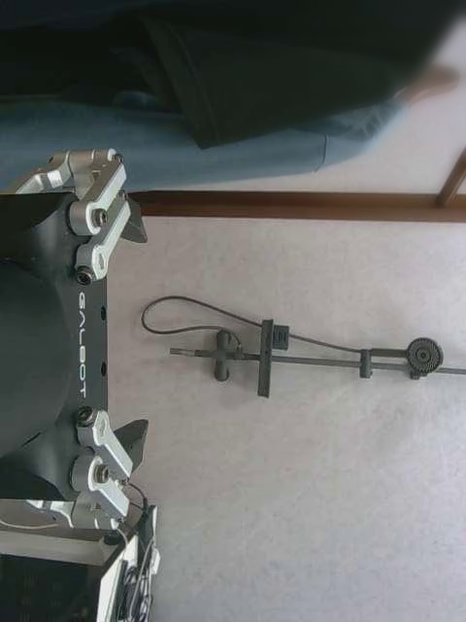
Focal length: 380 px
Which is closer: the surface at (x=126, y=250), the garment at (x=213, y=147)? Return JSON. {"answer": "garment at (x=213, y=147)"}
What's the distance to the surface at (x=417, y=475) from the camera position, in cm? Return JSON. {"answer_cm": 136}
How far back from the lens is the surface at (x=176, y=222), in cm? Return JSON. {"answer_cm": 155}
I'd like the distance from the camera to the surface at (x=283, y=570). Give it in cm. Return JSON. {"answer_cm": 135}
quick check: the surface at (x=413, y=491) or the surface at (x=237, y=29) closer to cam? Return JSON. {"answer": "surface at (x=237, y=29)"}
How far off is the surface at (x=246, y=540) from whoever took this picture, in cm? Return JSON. {"answer_cm": 138}
